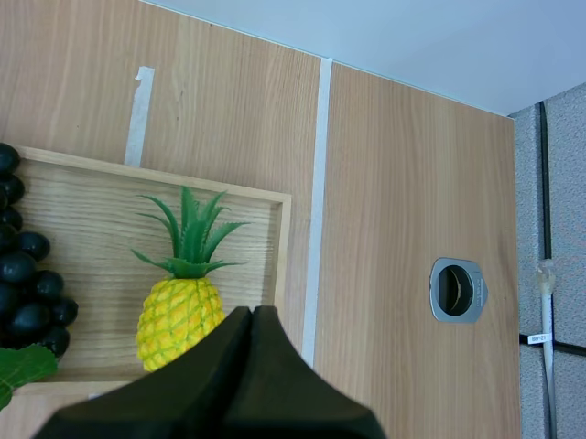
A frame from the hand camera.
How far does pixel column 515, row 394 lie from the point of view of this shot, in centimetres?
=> 40.5 cm
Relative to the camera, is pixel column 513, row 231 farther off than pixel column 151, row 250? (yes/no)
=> Yes
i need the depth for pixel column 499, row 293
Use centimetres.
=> 41.4 cm
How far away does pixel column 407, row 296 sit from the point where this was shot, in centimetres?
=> 36.8 cm
